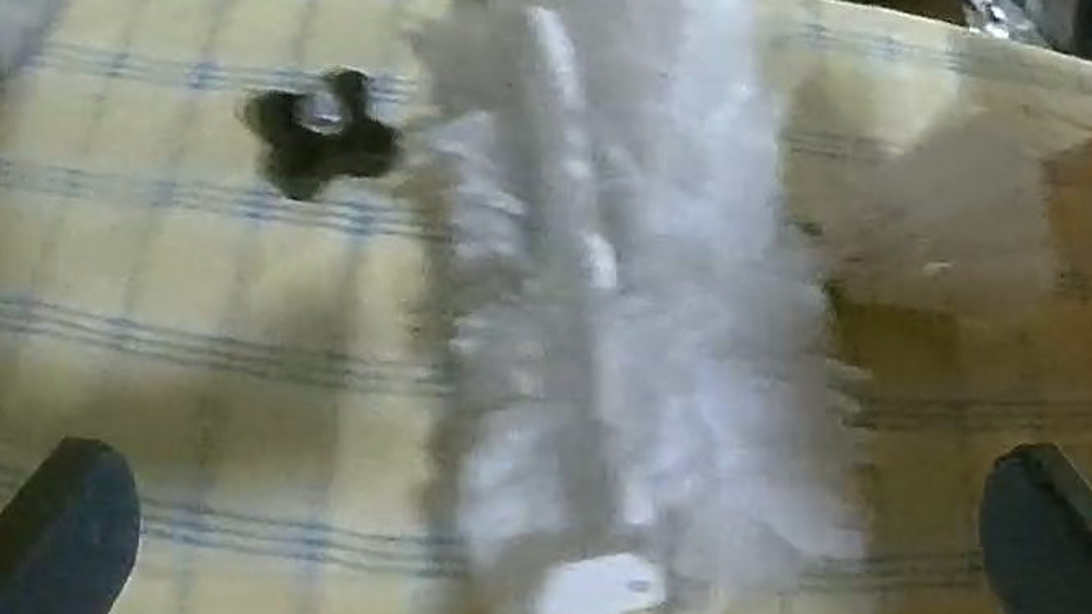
quick one: in the image, would the small black knob seen at (321, 133) go down or up to get to the fluffy white duster seen at (648, 255)?
Down
Keeping the small black knob seen at (321, 133) where it is, which way must the fluffy white duster seen at (648, 255) be moved to reach it, right or left?
Left
Does the small black knob seen at (321, 133) have a width smaller than 5.6 centimetres? Reply YES or NO.
YES
